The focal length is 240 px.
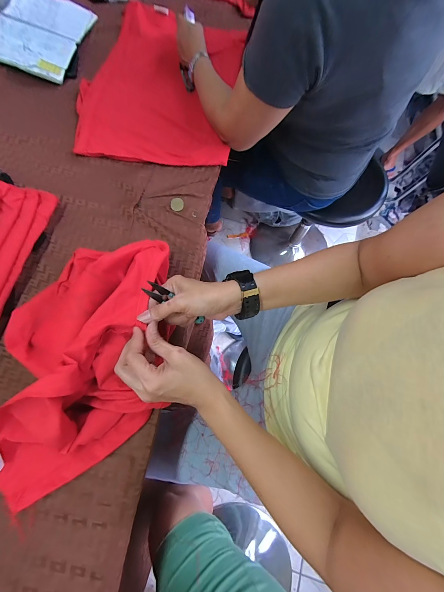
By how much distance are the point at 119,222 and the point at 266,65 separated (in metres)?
0.35

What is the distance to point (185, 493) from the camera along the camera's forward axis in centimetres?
55.1

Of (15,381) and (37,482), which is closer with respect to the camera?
(37,482)

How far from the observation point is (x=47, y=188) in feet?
1.61

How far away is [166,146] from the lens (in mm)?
540

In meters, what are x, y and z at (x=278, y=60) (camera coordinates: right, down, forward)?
(0.076, -0.330, 0.353)

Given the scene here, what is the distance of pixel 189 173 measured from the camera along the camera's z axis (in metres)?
0.53

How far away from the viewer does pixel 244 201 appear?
1107 millimetres

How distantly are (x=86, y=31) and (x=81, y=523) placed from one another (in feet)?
3.43

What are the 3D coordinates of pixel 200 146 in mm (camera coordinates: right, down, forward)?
(-48, -322, 529)

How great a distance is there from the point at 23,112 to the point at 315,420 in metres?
0.86

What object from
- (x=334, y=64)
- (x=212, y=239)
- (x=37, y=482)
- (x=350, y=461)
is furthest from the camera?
(x=212, y=239)

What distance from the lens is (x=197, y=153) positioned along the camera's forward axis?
527 mm

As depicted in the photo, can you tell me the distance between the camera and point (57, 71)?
56.3 centimetres

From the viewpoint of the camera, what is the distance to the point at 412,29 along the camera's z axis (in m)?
0.35

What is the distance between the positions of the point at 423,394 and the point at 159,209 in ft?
1.60

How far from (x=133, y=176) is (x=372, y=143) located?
0.51 meters

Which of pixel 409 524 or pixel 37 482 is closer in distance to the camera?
pixel 409 524

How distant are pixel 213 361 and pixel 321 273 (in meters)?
0.73

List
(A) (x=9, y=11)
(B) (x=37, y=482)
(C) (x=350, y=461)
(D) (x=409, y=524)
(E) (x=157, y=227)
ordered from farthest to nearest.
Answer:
(A) (x=9, y=11) → (E) (x=157, y=227) → (B) (x=37, y=482) → (C) (x=350, y=461) → (D) (x=409, y=524)

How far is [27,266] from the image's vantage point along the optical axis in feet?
1.42

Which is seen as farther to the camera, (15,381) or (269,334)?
(269,334)

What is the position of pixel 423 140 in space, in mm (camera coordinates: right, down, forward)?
(1064, -827, 1377)
